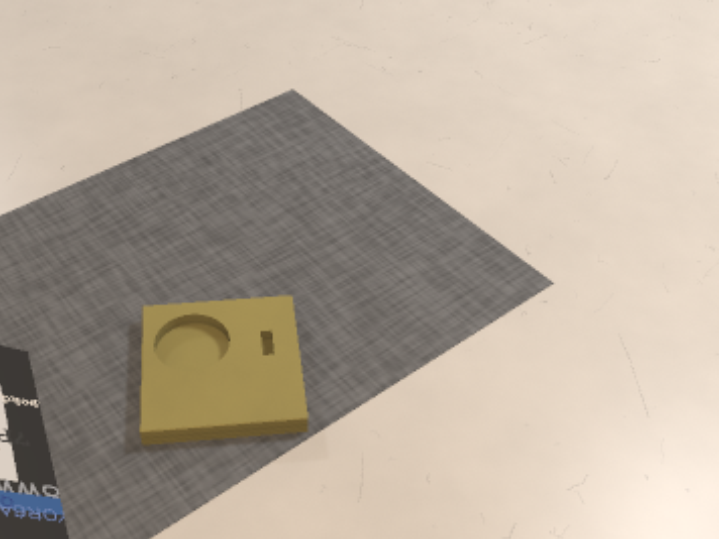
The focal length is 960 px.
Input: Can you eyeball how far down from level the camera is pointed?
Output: 44°
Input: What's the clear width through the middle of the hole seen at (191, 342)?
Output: 4 centimetres
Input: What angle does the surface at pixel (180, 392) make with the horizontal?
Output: 0°
